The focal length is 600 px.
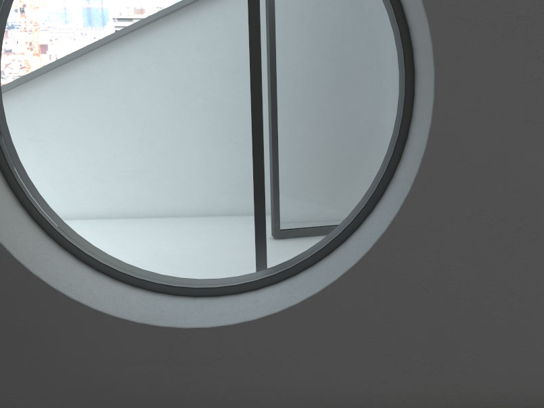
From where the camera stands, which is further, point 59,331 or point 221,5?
point 221,5

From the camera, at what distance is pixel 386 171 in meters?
2.05

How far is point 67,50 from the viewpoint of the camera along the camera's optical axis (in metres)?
31.5

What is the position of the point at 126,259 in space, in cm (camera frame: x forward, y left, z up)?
(2054, 496, -189)

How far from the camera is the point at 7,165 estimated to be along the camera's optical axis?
2.06 m

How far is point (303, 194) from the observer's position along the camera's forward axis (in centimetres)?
4880

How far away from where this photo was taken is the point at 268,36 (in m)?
37.4

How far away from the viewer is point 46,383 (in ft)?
6.31

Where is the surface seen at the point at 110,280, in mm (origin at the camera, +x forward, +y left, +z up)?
(2103, 564, -266)

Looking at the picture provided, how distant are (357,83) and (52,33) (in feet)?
81.0

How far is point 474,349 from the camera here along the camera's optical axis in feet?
6.19

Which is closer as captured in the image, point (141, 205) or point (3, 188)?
point (3, 188)

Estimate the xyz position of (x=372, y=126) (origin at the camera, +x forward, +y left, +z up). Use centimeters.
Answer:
(4798, -815, 624)

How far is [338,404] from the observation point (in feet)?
6.32

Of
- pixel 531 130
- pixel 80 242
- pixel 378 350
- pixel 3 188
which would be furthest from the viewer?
pixel 80 242

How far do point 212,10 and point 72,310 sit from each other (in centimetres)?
2081

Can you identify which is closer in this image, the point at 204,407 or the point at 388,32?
the point at 204,407

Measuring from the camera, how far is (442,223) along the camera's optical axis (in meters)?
1.81

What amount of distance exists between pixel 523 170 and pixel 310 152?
47117mm

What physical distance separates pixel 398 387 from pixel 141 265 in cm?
1925

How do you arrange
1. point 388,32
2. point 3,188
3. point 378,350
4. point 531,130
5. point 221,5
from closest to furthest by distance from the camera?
point 531,130, point 378,350, point 3,188, point 221,5, point 388,32

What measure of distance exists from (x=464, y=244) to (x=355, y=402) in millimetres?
613

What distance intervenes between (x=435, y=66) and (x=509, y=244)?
0.59 metres
